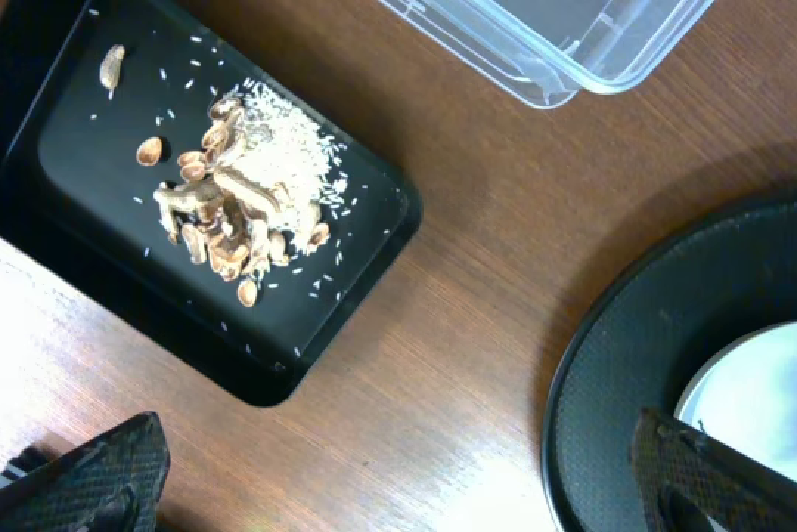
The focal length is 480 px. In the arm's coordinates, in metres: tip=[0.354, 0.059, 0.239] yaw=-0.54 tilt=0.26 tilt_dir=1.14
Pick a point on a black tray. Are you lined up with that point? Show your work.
Black tray: pixel (36, 169)
Going straight down, the gripper lands at: (412, 245)
Offset right in the image ≈ -0.266 m
Offset up in the image ≈ 0.051 m
Image right, in the arm's axes = (cos(yaw), sin(yaw)) = (cos(-0.54), sin(-0.54)) = (0.858, -0.514)
Image up, in the arm's axes = (-sin(yaw), cos(yaw)) = (0.514, 0.858)
Move = offset right * image right + offset up * image up = -0.266 * (0.858, -0.514) + 0.051 * (0.514, 0.858) = (-0.202, 0.180) m
Target = tip + move = (0.354, 0.059) + (-0.202, 0.180) = (0.152, 0.239) m
Length of the move = sqrt((-0.202)^2 + 0.180^2) = 0.271 m
Lined up (within 0.02 m)? 0.271 >= 0.02, so no
